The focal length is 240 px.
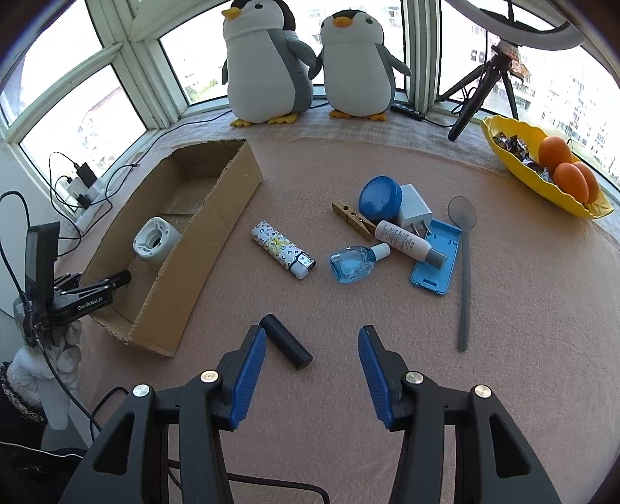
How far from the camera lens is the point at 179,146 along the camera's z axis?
1.442 feet

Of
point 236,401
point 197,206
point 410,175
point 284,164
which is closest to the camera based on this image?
point 236,401

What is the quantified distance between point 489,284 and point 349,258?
142 millimetres

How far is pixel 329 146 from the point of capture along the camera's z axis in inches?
12.63

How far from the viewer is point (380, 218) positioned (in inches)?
8.71

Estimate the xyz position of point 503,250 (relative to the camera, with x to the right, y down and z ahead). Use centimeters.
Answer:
(20.9, -2.1, 19.7)

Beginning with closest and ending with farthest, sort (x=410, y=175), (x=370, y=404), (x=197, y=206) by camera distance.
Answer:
(x=370, y=404) → (x=410, y=175) → (x=197, y=206)

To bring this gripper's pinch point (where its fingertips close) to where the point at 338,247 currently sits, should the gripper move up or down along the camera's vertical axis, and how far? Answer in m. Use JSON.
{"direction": "up", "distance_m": 0.058}

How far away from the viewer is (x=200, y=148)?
0.937ft

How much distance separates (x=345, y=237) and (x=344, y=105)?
0.276m

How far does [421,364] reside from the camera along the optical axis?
0.167 metres

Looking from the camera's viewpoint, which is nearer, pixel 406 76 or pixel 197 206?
pixel 197 206

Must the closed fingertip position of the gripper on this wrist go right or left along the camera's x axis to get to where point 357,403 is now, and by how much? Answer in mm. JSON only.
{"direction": "right", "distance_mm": 35}

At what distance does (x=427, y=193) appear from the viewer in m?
0.249

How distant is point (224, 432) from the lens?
0.530 feet

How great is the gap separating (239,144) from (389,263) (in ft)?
0.737

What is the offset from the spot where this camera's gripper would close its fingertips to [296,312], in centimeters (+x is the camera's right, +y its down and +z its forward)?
(-1.4, 0.1, 7.8)

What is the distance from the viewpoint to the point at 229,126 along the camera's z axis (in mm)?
438

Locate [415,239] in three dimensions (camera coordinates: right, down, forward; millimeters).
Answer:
(92, -26, 195)

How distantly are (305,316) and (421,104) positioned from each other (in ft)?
1.406

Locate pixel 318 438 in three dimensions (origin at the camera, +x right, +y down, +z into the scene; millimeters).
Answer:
(6, 130, 152)

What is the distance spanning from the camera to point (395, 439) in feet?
0.463

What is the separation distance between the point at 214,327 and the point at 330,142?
0.300 m

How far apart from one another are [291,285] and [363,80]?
1.119 ft

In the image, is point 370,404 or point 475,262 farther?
point 475,262

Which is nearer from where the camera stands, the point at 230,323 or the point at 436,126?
the point at 230,323

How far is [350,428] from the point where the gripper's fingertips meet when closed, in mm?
92
